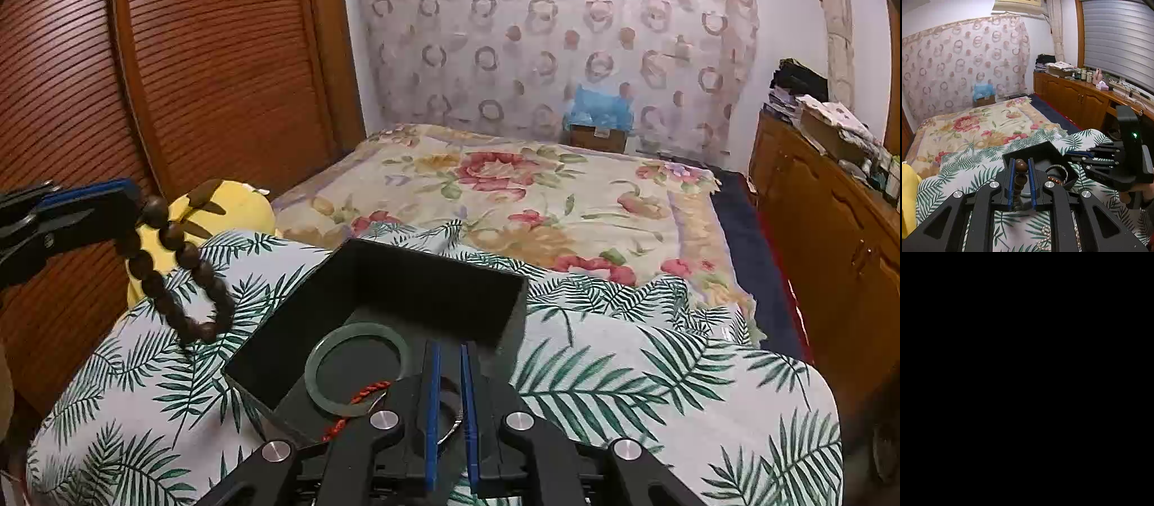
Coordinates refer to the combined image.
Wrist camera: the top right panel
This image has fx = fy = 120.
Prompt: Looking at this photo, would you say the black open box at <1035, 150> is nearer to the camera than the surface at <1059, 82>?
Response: Yes.

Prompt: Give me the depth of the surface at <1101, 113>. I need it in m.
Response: 1.18 metres.

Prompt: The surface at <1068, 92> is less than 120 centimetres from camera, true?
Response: No.

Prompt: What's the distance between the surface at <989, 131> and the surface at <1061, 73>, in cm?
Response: 133 centimetres.

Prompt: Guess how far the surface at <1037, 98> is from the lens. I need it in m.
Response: 1.43 metres.

